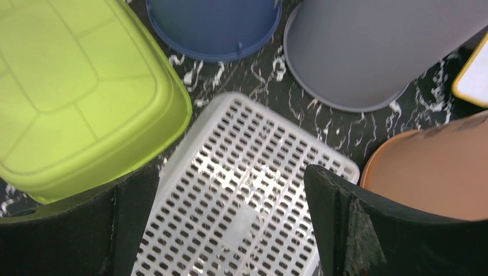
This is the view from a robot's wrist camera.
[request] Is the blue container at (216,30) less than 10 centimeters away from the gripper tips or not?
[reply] No
